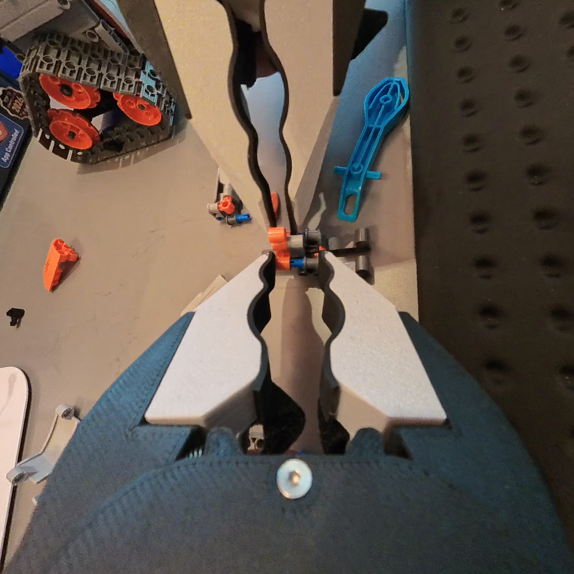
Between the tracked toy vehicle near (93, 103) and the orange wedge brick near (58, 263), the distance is 13.4 centimeters.
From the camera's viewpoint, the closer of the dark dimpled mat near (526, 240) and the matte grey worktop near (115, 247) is the dark dimpled mat.
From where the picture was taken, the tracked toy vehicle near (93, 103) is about 23.3 centimeters away.
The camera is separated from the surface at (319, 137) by 12.1 centimeters.
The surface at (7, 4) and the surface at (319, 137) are 23.0 centimeters apart.
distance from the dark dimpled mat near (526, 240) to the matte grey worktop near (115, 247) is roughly 27.3 centimeters
